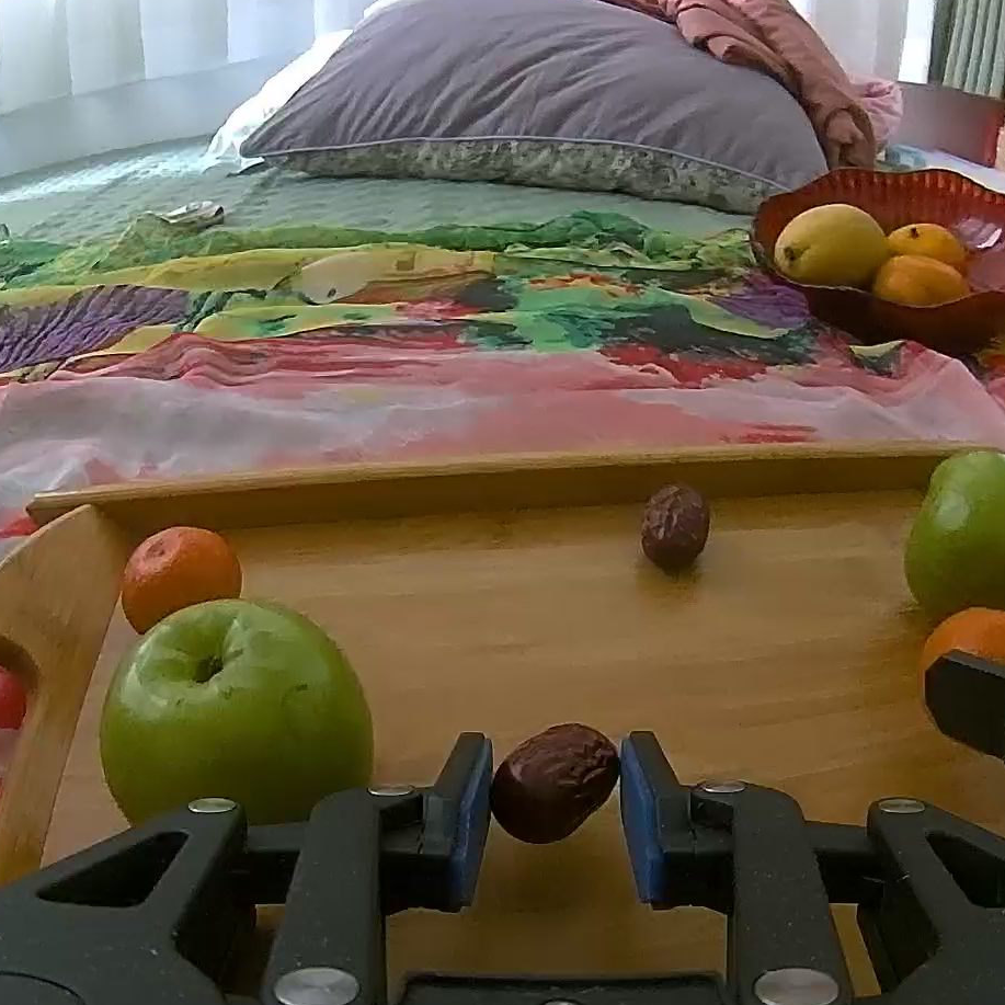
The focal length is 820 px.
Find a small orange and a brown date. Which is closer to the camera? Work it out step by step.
Small orange: at (180, 579), depth ≈ 20.2 cm
Brown date: at (556, 781), depth ≈ 14.1 cm
Depths: 14.1 < 20.2
Answer: brown date
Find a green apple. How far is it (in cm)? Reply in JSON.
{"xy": [991, 535], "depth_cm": 20.8}
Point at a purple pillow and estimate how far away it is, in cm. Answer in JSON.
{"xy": [545, 94], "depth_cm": 77.1}
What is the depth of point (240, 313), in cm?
43.7
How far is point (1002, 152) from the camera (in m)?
1.409
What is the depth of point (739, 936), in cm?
6.9
